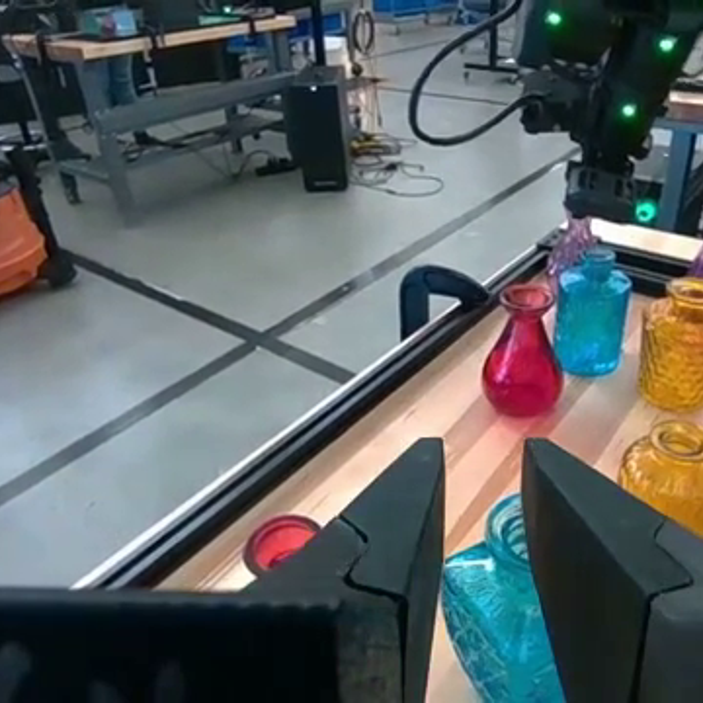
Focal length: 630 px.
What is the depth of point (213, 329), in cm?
234.9
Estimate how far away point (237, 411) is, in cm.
193.0
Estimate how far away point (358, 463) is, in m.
0.490
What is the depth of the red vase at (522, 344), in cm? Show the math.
Real size ≈ 10.6 cm
Edge pixels: (522, 286), (522, 414)
Size in the image = 414 - 286 = 128 px
Distance from the camera = focal length · real size / size in the image = 630 · 10.6 / 128 = 52.2 cm
